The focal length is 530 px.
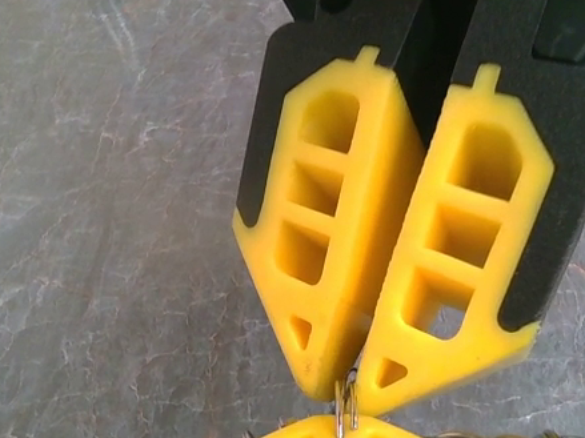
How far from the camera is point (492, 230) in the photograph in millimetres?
82

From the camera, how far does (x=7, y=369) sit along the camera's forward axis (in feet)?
0.905

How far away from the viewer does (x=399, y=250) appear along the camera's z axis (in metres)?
0.087

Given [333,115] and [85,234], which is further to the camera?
[85,234]

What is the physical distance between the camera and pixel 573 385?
0.229 meters

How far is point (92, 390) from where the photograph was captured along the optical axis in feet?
0.858

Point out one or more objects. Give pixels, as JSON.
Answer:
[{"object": "keyring", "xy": [348, 406]}]

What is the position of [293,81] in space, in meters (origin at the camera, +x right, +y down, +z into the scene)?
(0.000, -0.025, 0.098)

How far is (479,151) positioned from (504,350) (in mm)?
33

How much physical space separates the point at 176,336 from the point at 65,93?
24.8cm

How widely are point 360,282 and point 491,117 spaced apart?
0.123 feet

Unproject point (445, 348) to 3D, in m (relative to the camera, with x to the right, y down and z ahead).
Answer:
(0.025, 0.021, 0.083)

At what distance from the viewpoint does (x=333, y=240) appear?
0.093 metres

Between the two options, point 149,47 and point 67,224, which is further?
point 149,47

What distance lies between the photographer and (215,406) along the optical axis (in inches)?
9.75

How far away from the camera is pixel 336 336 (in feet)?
0.312

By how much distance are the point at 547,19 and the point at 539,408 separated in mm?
203

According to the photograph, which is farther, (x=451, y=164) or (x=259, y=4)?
(x=259, y=4)
